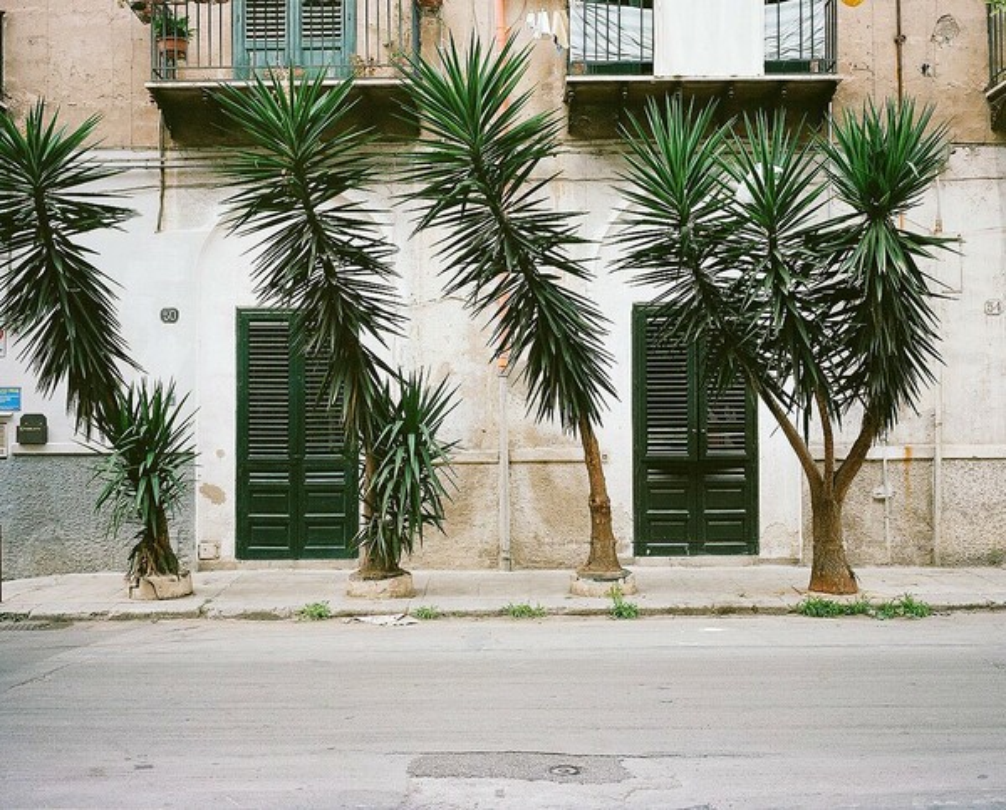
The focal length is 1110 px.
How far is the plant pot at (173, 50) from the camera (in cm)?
1284.4
